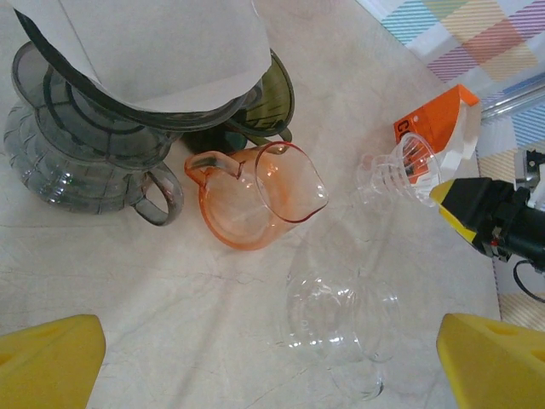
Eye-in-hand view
Determine whether the point at (232, 352) is positioned farther from the camera than the grey dripper at (68, 169). Write 1 for yes and 0 for no.

1

Check whether the distance from the camera to the point at (420, 112) exceeds 12 inches. Write 1 for yes and 0 for no.

1

What's the distance to the point at (475, 18) from the camera position? Tell me briefly.

26 inches.

So is the point at (491, 118) further from the camera than 60 inches, would you say? Write 1 for yes and 0 for no.

0

Is the point at (131, 37) further back in the scene than the point at (123, 187)? Write 1 for yes and 0 for no.

0

Next, the distance between the point at (131, 37) and the grey dripper at (68, 169). Tell me briefly.

It's about 4 inches.

How far does the camera sit from the point at (71, 182)? Tell me briefly.

9 inches.

